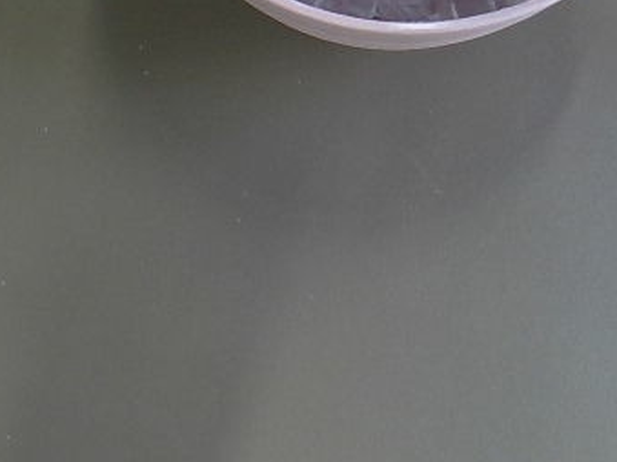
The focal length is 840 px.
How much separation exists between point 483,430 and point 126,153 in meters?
0.19

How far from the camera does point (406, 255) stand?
1.166 feet

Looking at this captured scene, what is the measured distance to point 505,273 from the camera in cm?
35.5

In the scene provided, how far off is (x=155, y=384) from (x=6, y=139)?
4.87 inches

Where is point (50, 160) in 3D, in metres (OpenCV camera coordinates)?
(-0.111, -0.030, 0.360)

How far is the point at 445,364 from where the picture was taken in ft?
1.15

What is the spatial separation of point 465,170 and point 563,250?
53 mm

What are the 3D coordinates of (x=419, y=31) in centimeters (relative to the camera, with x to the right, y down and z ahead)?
(3.5, -6.2, 27.1)

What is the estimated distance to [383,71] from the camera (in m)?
0.37

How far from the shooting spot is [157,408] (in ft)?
1.14

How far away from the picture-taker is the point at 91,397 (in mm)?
348

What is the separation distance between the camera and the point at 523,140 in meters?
0.36

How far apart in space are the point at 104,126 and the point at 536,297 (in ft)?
0.64

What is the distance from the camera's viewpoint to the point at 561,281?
13.95 inches

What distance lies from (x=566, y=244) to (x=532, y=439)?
82 mm

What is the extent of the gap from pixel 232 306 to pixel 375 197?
0.08m

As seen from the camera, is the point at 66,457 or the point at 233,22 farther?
the point at 233,22

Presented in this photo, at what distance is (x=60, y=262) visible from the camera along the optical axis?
355mm

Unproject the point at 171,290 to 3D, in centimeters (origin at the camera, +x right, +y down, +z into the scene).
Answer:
(-5.8, 2.5, 35.3)
